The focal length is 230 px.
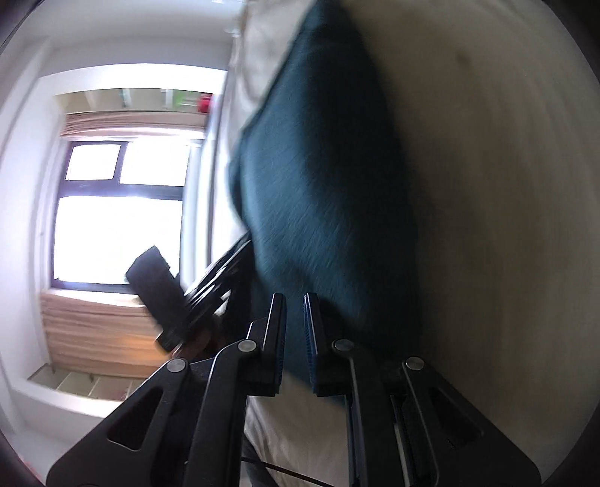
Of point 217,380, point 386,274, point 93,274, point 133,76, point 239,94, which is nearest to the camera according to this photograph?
point 217,380

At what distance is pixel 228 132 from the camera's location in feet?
1.387

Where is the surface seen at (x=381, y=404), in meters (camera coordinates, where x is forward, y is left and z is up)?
(0.049, -0.025, -0.044)

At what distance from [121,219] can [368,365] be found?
2.861 metres

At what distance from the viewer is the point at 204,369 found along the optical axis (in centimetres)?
6.8

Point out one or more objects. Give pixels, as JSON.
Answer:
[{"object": "bright window", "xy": [113, 210]}, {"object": "teal garment", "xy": [323, 169]}]

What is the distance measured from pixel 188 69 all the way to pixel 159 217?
65.63 inches

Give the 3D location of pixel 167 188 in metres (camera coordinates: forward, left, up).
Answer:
(2.454, 1.485, 0.665)

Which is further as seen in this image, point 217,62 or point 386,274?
point 217,62

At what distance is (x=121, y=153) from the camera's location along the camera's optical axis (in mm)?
2132

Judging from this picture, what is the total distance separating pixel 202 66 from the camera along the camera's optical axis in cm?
152.8

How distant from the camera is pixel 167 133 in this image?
2.251 metres

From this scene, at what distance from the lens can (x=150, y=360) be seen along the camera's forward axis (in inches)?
62.83

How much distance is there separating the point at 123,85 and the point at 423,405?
9.057 feet

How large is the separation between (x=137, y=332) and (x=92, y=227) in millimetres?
1343

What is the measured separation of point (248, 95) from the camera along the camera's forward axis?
32.8 centimetres

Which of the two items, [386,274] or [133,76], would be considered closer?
[386,274]

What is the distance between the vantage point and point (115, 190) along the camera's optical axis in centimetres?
208.7
